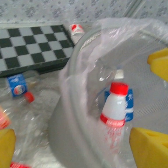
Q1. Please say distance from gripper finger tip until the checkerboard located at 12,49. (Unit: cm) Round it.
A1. About 41 cm.

